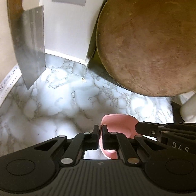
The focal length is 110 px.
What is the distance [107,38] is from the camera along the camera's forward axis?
0.702 feet

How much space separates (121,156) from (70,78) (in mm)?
285

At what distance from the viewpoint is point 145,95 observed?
0.36 m

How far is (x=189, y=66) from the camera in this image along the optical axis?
226 millimetres

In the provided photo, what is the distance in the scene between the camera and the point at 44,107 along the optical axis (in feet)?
0.82

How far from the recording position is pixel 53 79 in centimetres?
30.1

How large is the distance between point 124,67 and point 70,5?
19.9 centimetres

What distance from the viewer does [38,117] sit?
0.23m

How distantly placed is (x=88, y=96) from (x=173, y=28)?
26.7 centimetres

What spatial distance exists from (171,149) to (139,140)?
2.9 cm

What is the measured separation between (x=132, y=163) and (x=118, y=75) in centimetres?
27.0

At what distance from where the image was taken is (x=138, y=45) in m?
0.22

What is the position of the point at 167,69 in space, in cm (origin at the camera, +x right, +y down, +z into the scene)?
(18.5, -7.7, 25.3)

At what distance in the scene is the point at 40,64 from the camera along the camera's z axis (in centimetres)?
27.2

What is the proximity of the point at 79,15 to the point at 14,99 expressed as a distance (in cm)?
24.3

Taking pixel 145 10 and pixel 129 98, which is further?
pixel 129 98

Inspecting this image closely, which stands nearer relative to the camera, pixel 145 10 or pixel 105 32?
pixel 145 10

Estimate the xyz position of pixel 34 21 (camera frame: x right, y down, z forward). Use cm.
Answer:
(-13.2, -15.9, 16.8)

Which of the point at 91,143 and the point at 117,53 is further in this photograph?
the point at 117,53

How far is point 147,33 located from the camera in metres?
0.19

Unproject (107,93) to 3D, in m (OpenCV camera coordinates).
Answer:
(0.026, -0.013, 0.326)

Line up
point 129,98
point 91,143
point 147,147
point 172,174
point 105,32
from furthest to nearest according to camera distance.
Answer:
point 129,98 > point 105,32 > point 91,143 > point 147,147 > point 172,174

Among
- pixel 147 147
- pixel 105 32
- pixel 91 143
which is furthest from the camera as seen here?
pixel 105 32
